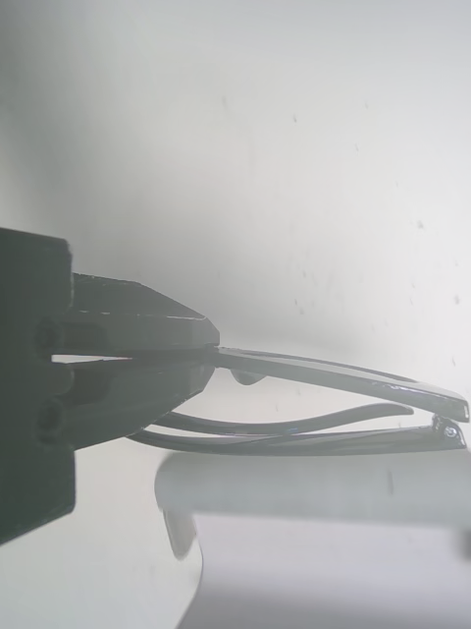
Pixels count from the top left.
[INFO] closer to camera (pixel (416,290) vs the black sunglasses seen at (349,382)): the black sunglasses seen at (349,382)
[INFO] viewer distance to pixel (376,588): 20.4 cm
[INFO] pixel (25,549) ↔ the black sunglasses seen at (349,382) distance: 34.0 cm
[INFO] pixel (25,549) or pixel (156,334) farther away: pixel (25,549)
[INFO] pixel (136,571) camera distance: 27.3 cm
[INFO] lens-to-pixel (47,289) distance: 5.9 cm
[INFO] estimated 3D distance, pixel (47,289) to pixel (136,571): 28.8 cm
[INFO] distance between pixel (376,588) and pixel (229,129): 24.2 cm
